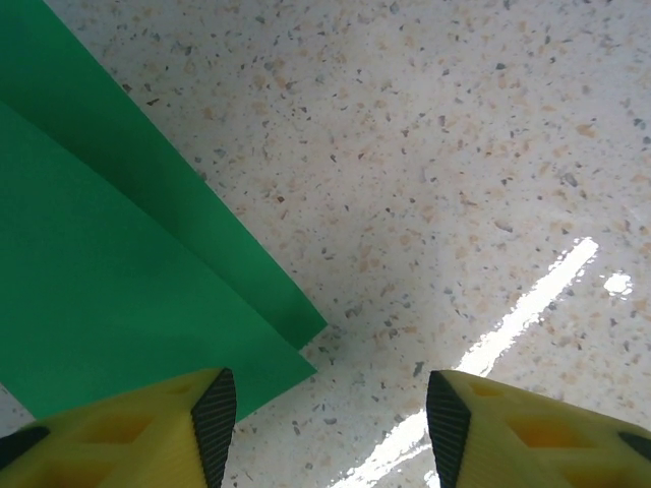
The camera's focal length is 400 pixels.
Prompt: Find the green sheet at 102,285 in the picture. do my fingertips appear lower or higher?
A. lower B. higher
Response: A

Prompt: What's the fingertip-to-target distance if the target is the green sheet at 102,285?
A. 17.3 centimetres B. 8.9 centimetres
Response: B

